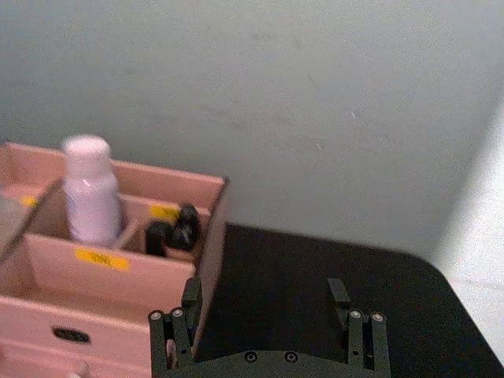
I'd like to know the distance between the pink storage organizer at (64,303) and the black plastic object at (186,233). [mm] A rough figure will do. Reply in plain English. Just about 136 mm.
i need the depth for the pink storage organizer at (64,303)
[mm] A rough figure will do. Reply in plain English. 290 mm from the camera.
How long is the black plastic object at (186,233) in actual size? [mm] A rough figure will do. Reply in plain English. It's about 38 mm long.
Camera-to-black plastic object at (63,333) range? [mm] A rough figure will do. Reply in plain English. Around 238 mm.
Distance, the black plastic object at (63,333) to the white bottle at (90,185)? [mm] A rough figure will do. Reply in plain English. Around 118 mm.
